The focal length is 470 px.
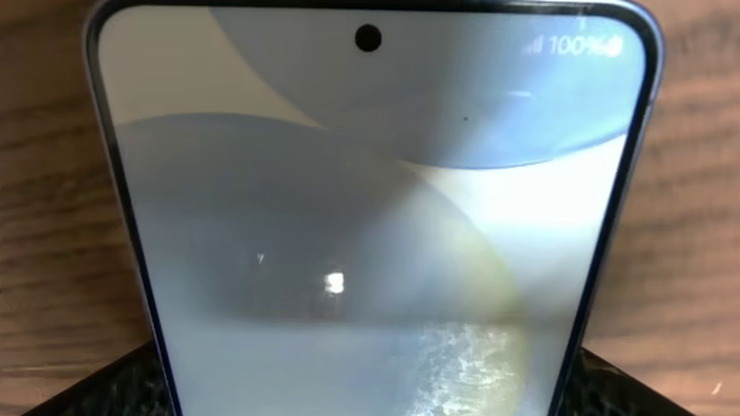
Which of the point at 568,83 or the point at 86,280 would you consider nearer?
the point at 568,83

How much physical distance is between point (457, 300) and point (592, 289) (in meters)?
0.022

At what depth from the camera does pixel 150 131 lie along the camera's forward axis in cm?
6.5

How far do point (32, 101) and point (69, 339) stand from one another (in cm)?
5.0

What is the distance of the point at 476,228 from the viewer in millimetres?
70

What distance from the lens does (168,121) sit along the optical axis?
64mm

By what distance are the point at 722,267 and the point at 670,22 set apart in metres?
0.047

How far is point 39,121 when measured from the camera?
0.241 feet

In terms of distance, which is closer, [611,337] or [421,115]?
[421,115]

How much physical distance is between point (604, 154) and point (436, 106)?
0.025 m

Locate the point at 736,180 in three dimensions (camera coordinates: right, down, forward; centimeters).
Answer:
(6.0, -0.5, 7.6)

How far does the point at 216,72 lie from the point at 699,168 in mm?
76

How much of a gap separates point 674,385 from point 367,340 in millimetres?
68

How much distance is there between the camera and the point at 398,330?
3.14 inches

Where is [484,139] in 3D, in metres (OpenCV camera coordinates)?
(0.016, -0.009, 0.063)

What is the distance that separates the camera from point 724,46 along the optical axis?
2.60 inches

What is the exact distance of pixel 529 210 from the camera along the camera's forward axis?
2.69 inches

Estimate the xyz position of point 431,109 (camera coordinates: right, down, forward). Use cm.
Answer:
(0.8, -1.3, 6.2)

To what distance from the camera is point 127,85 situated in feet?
0.203

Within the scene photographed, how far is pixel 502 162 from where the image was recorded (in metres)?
0.065

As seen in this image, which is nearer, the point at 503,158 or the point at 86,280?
the point at 503,158
